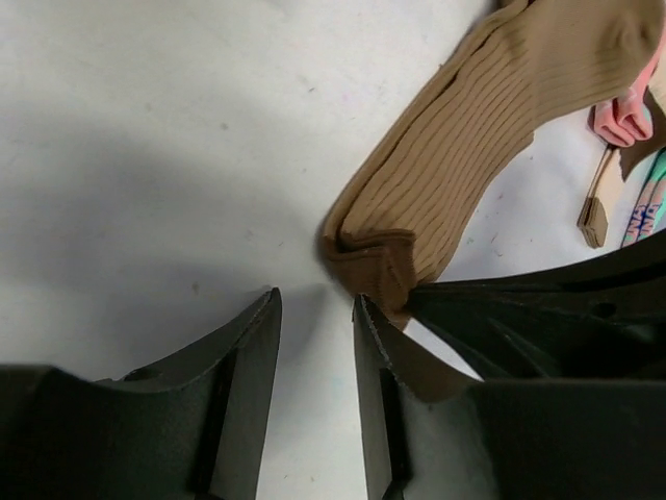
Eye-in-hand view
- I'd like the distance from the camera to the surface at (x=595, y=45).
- 262 mm
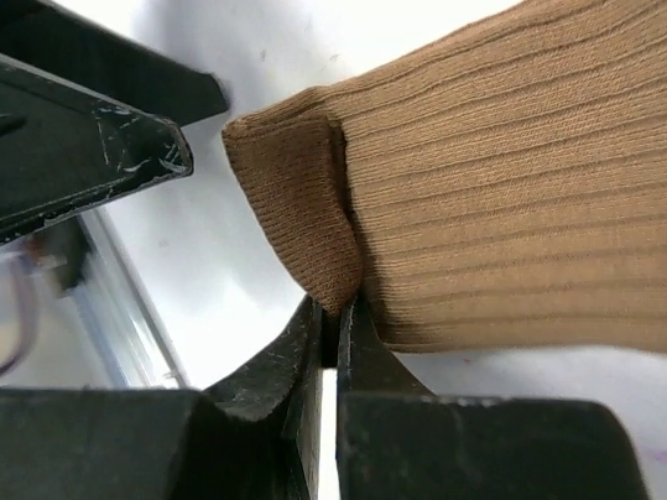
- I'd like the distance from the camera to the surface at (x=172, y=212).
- 233 mm
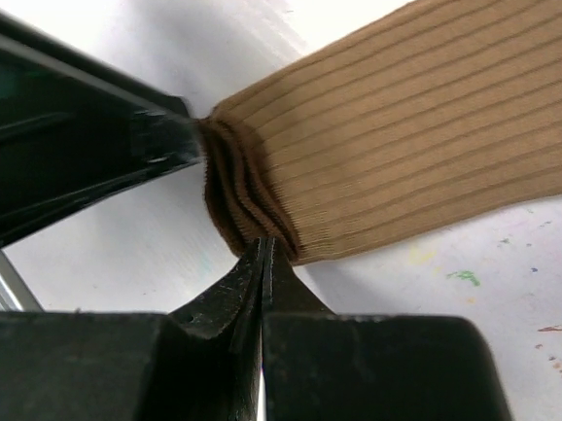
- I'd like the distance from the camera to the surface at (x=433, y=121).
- 133 mm
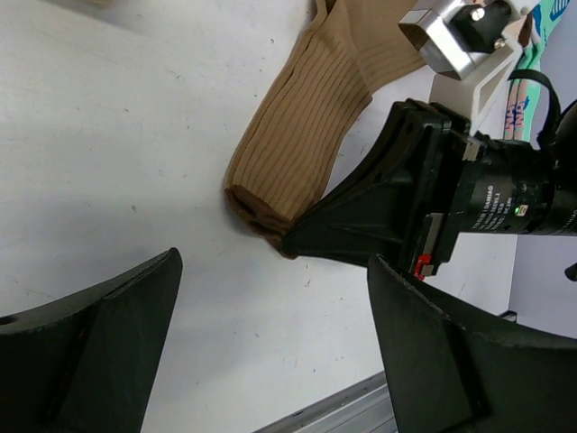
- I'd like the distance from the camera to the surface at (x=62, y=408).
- 74 mm
